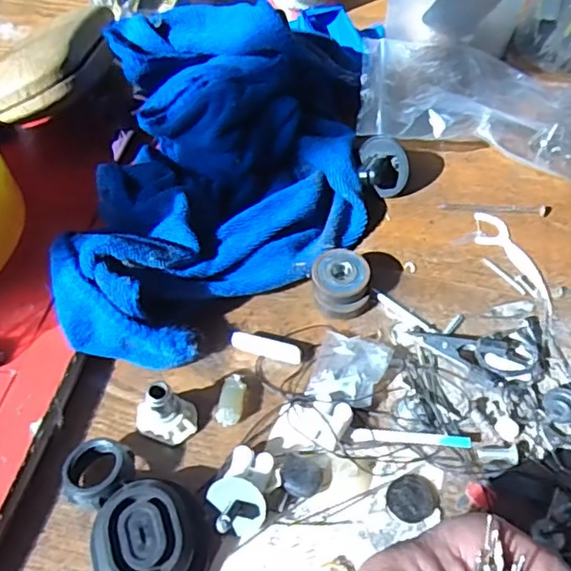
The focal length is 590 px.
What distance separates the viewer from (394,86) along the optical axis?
37.8cm

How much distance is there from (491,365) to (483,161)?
0.151 meters

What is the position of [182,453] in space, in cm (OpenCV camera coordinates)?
(-4.6, 7.5, 26.6)

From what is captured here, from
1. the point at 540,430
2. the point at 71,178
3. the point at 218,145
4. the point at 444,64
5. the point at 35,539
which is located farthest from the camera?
the point at 444,64

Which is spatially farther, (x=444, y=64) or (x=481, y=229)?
(x=444, y=64)

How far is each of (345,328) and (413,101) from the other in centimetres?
15.9

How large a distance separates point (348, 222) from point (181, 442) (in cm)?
15.1

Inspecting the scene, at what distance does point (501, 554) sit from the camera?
17.6cm

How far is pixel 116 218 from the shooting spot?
31.1 centimetres

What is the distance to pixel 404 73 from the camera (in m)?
0.391

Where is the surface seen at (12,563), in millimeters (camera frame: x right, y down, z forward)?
(-107, 110, 235)

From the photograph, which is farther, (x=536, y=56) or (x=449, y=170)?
(x=536, y=56)

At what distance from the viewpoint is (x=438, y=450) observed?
0.867 feet

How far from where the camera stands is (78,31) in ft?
1.094

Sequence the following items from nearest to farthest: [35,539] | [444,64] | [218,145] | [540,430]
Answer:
[35,539], [540,430], [218,145], [444,64]

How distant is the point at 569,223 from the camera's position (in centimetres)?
34.4

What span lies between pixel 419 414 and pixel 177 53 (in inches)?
9.37

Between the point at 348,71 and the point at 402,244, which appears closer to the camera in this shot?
the point at 402,244

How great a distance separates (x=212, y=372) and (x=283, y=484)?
0.068 m

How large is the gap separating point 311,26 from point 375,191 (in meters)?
0.147

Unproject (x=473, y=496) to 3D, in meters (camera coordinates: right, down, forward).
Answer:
(0.080, 0.090, 0.252)

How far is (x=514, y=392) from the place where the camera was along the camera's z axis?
0.277 metres

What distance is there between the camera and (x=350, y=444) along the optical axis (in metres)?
0.267
